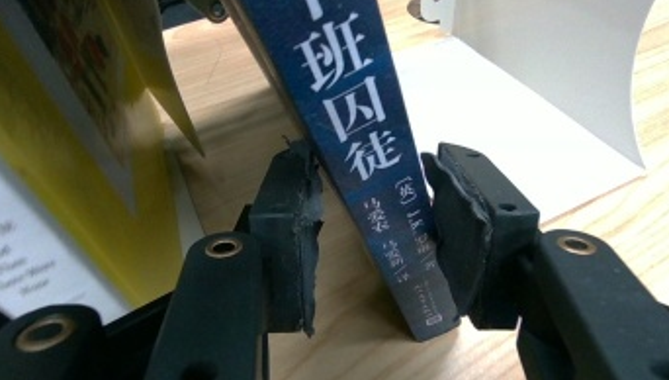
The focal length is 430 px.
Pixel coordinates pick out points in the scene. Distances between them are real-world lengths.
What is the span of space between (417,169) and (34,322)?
0.224 ft

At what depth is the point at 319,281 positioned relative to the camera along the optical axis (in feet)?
0.497

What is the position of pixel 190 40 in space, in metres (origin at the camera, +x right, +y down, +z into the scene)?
(-0.093, -0.097, 0.278)

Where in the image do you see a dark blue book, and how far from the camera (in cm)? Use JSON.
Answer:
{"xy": [355, 122], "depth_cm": 7.7}

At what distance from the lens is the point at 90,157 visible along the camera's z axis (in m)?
0.094

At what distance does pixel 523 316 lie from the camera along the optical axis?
0.079 m

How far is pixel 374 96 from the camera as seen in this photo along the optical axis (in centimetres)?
7.5

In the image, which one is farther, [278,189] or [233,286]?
[278,189]

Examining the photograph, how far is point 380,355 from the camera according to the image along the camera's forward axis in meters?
0.132

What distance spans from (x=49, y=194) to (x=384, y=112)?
5.5 cm

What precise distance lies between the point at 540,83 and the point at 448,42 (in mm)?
67

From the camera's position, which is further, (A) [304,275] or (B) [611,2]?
(B) [611,2]

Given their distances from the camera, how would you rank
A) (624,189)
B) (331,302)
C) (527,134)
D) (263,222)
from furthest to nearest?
1. (527,134)
2. (624,189)
3. (331,302)
4. (263,222)

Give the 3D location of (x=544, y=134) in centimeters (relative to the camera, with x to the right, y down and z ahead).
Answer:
(9.6, -2.5, 18.9)

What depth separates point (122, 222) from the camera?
0.323 ft

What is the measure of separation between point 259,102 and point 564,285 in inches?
7.47

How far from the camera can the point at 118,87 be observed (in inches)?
5.83

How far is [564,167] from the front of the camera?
175mm
